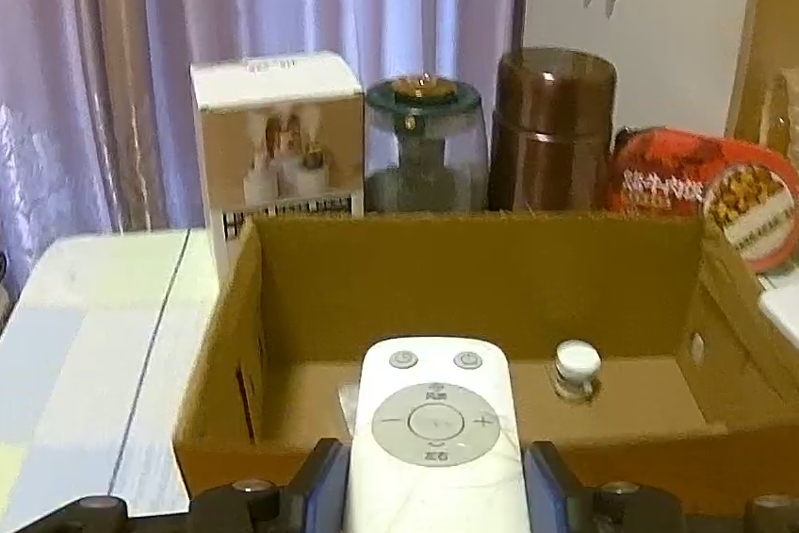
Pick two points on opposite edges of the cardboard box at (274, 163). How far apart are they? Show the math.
True size: about 13.0 cm
Edges: (201, 171), (363, 154)
Apparent size = sqrt((363 - 201)^2 + (171 - 154)^2) = 163 px
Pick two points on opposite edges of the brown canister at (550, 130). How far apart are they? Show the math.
True size: about 10.5 cm
Edges: (494, 126), (610, 136)
Apparent size = sqrt((610 - 494)^2 + (136 - 126)^2) = 116 px
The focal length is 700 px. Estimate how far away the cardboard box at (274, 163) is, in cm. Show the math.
Depth = focal length * true size / apparent size = 700 * 13.0 / 163 = 55.8 cm
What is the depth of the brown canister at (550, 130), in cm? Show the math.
Depth = focal length * true size / apparent size = 700 * 10.5 / 116 = 63.4 cm
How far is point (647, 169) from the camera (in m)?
0.65
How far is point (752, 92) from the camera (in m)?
0.71
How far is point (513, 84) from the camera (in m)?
0.58
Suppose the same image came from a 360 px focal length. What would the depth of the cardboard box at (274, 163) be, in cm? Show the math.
Depth = focal length * true size / apparent size = 360 * 13.0 / 163 = 28.7 cm
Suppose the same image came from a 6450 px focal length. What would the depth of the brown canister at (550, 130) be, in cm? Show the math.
Depth = focal length * true size / apparent size = 6450 * 10.5 / 116 = 583.8 cm
